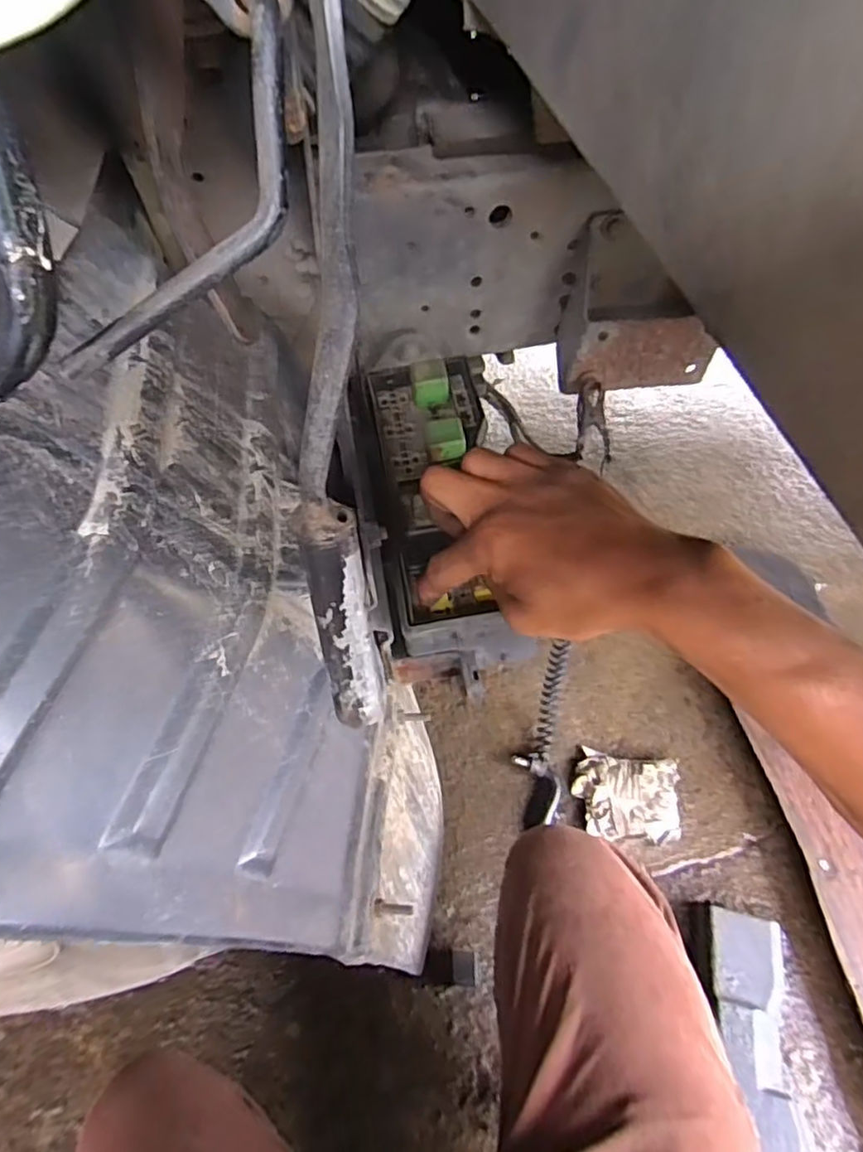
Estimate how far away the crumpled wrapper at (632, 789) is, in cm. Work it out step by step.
Endpoints: (571, 795), (679, 795)
True span ≈ 14.3 cm
Apparent span = 679 − 571 = 108 px
Focal length ≈ 650 px
Depth = focal length × true span / apparent span = 650 × 14.3 / 108 = 86.1 cm
